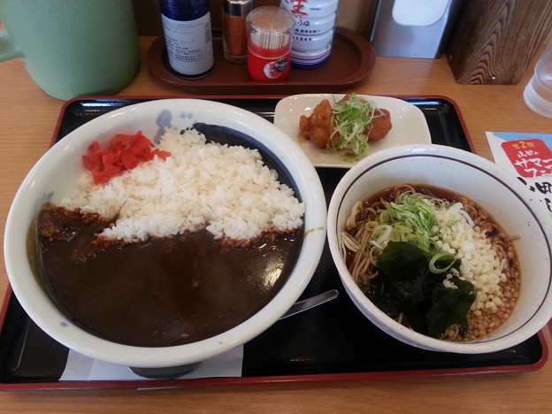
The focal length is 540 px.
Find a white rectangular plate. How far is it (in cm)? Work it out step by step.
Pixel: (396, 136)
Opposite edges: (274, 122), (428, 127)
Apparent span = sqrt((428 - 274)^2 + (127 - 122)^2) = 154 px
Real span: about 16.0 cm
Distance from the camera = focal length * real span / apparent span = 540 * 16.0 / 154 = 56.1 cm
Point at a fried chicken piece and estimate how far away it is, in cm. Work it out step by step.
Pixel: (318, 125)
Opposite edges: (316, 145), (321, 101)
Apparent span = sqrt((321 - 316)^2 + (145 - 101)^2) = 44 px
Real span: about 4.4 cm
Distance from the camera = focal length * real span / apparent span = 540 * 4.4 / 44 = 54.0 cm
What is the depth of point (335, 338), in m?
0.423
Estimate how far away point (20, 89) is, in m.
0.574
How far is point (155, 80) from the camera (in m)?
0.592
